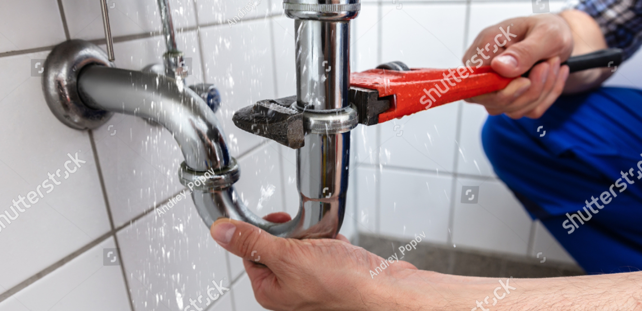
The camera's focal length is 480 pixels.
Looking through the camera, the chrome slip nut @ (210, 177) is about 322 millimeters away.
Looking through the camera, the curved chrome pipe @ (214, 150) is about 316 millimeters away.
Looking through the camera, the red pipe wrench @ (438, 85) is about 373 millimeters away.
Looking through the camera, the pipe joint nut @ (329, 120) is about 298 millimeters away.
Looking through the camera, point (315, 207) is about 341 millimeters away.
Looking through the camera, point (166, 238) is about 415 millimeters away.
